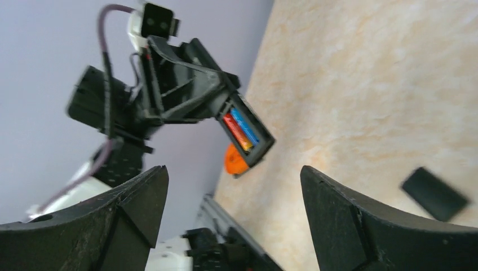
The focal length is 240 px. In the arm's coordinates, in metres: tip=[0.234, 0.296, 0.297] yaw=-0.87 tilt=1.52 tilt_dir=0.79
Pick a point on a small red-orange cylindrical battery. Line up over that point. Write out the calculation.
Small red-orange cylindrical battery: pixel (234, 128)
Spot straight below the gripper: (446, 230)
Offset right in the picture ≈ -0.036 m
Offset up in the picture ≈ 0.064 m
Picture right, in the arm's axes = (cos(yaw), sin(yaw)) = (cos(-0.87), sin(-0.87)) = (0.645, -0.764)
Picture up, in the arm's axes = (-sin(yaw), cos(yaw)) = (0.764, 0.645)
Move = offset right · picture right + offset up · picture up = -0.036 · (0.645, -0.764) + 0.064 · (0.764, 0.645) = (0.026, 0.069) m
Goal = tip + move = (0.234, 0.296) + (0.026, 0.069) = (0.260, 0.365) m
Length of the move = √(0.026² + 0.069²) = 0.074 m
Lined up already (within 0.02 m)? 0.074 ≥ 0.02, so no
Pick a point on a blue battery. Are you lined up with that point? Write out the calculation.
Blue battery: pixel (234, 113)
Spot straight below the gripper: (446, 230)
Offset right in the picture ≈ -0.031 m
Offset up in the picture ≈ 0.077 m
Picture right, in the arm's axes = (cos(yaw), sin(yaw)) = (cos(-0.87), sin(-0.87)) = (0.645, -0.764)
Picture up, in the arm's axes = (-sin(yaw), cos(yaw)) = (0.764, 0.645)
Move = offset right · picture right + offset up · picture up = -0.031 · (0.645, -0.764) + 0.077 · (0.764, 0.645) = (0.039, 0.073) m
Goal = tip + move = (0.234, 0.296) + (0.039, 0.073) = (0.273, 0.369) m
Length of the move = √(0.039² + 0.073²) = 0.083 m
Lined up (within 0.02 m)? 0.083 ≥ 0.02, so no
